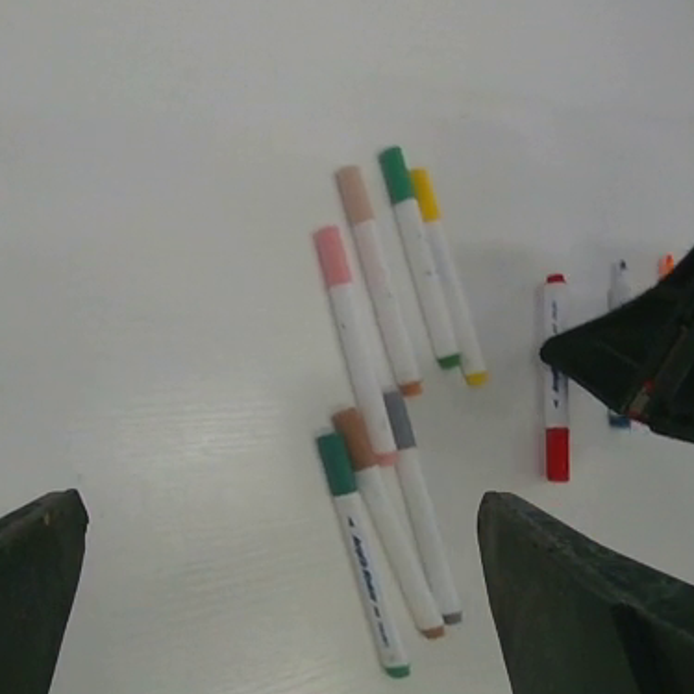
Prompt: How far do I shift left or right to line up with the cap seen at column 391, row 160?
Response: About 5.1 centimetres to the right, I think.

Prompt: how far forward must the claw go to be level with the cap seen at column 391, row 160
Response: About 26.8 centimetres.

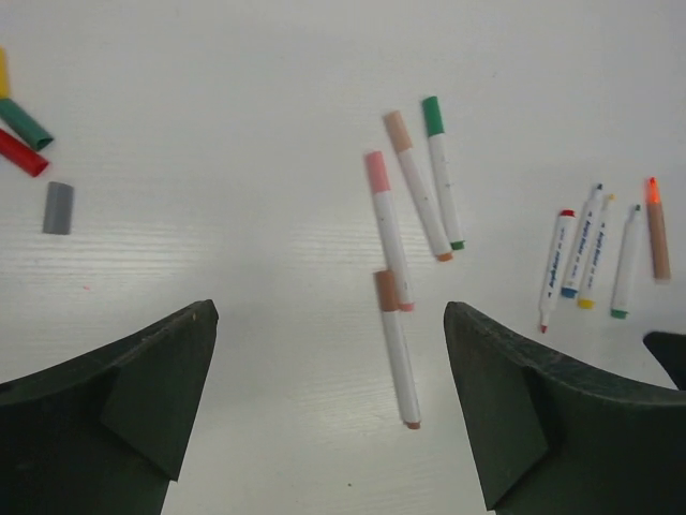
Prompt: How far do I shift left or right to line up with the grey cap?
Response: About 16.5 centimetres to the left, I think.

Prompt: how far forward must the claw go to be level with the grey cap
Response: About 10.8 centimetres.

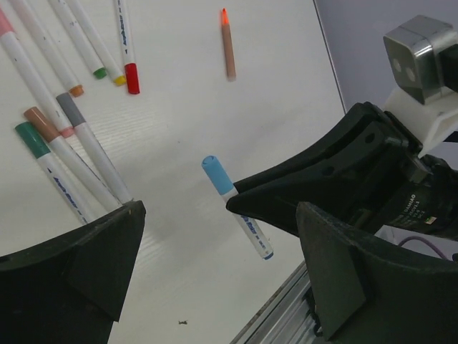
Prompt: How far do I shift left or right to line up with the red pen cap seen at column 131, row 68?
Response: About 9.9 centimetres to the left, I think.

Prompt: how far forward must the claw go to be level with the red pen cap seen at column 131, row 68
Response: About 19.2 centimetres.

